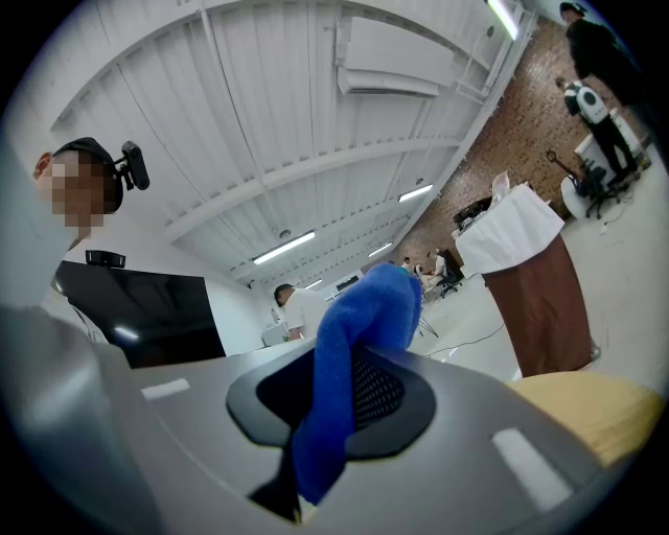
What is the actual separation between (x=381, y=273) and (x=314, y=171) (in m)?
2.213

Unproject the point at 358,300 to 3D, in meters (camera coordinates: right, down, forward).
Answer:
(0.014, 0.024, 0.095)

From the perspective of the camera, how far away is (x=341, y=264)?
508.3 cm

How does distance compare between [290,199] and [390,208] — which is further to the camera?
[390,208]

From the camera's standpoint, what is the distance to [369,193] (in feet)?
10.678

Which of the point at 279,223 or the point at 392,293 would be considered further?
the point at 279,223

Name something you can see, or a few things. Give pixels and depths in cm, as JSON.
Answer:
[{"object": "cloth", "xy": [333, 361], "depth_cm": 7.9}]

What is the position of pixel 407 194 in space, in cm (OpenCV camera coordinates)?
(157.5, -149.2, 316.8)

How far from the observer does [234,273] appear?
3.083m

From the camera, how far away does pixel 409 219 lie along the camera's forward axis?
4.942m

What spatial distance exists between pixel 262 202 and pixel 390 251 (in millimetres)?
4366

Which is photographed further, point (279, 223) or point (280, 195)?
point (279, 223)

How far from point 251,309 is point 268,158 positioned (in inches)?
120.20

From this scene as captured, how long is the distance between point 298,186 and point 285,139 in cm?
76.7

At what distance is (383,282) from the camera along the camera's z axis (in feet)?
0.334

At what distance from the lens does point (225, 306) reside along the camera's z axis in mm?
2360

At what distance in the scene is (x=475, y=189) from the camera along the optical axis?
2.868 metres

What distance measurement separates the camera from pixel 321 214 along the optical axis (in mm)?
3106
